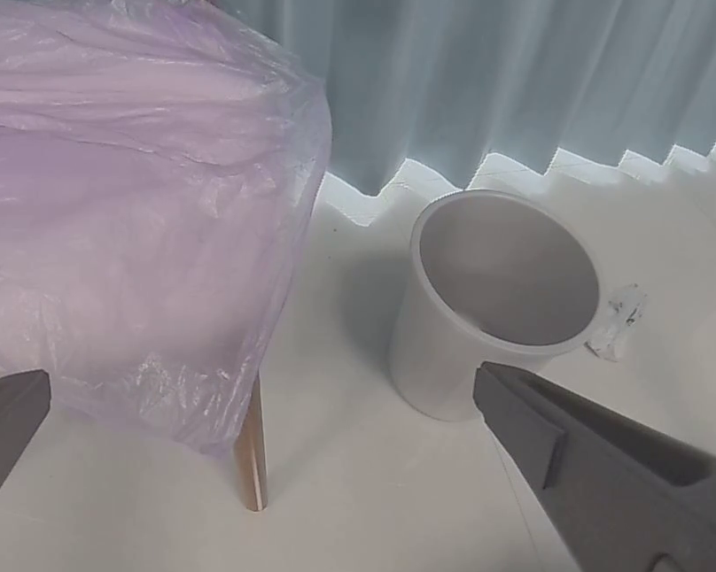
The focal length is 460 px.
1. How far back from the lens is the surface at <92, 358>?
Approximately 19.1 cm
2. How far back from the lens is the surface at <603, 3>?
Approximately 70.2 cm
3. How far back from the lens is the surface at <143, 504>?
Approximately 53.4 cm
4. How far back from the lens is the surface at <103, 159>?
Approximately 23.7 cm
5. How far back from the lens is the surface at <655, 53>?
Approximately 82.4 cm
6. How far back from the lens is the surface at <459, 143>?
Approximately 89.2 cm
